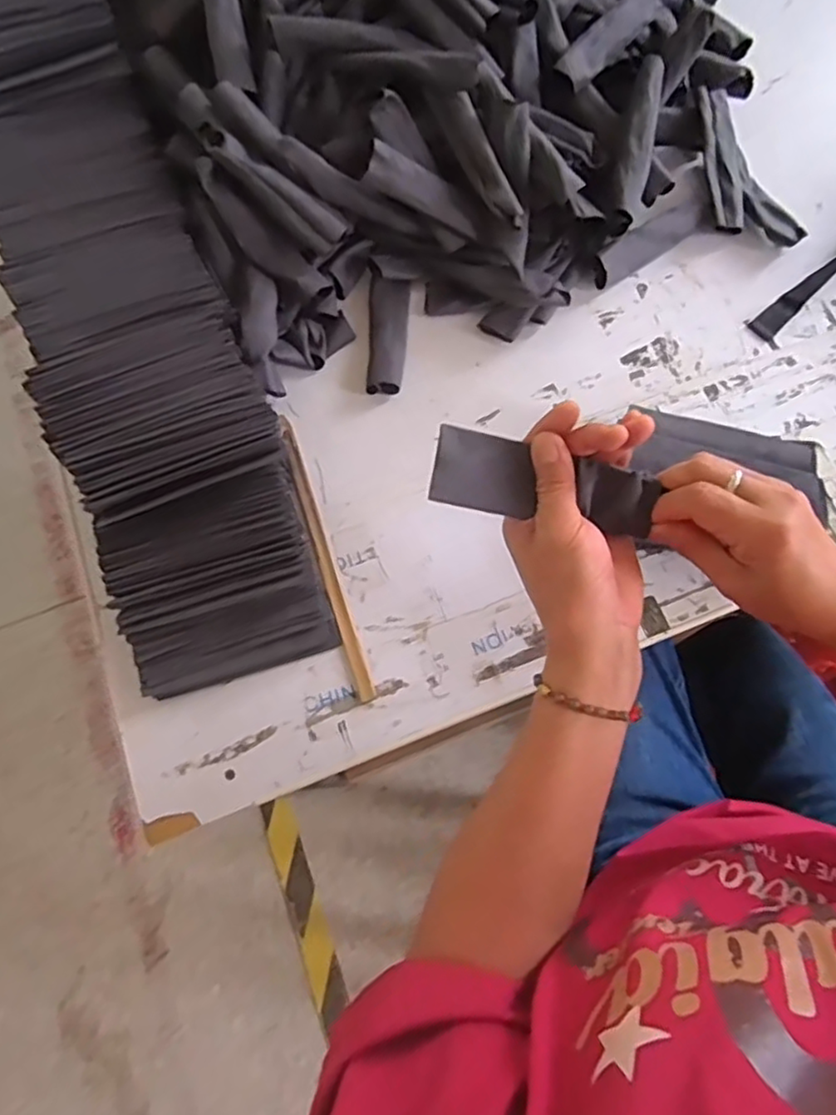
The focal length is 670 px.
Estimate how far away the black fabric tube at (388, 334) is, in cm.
62.6
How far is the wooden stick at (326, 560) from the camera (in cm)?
57.2
